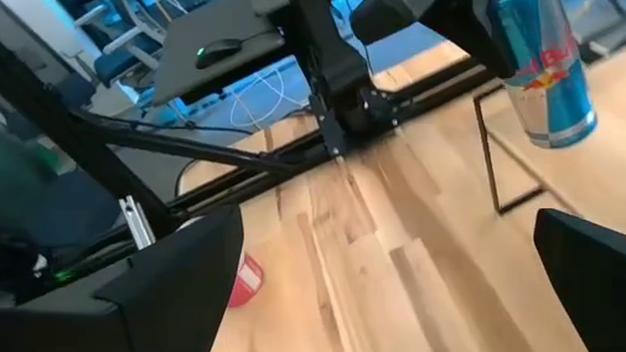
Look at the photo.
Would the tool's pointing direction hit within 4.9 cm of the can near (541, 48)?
No.
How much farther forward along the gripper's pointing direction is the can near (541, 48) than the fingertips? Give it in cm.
16.7
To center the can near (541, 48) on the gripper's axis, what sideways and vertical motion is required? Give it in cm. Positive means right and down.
(10.4, -2.8)
